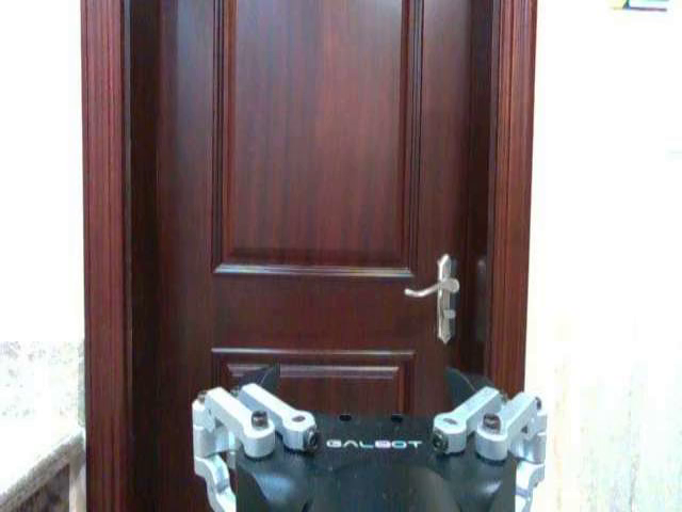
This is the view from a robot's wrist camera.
please estimate depth for the point at 333,51
(in inches)
28.9
please estimate depth for the point at 126,95
(in inches)
24.7
please estimate depth for the point at 303,365
(in inches)
29.8
please estimate depth for the point at 631,22
(in inches)
25.0
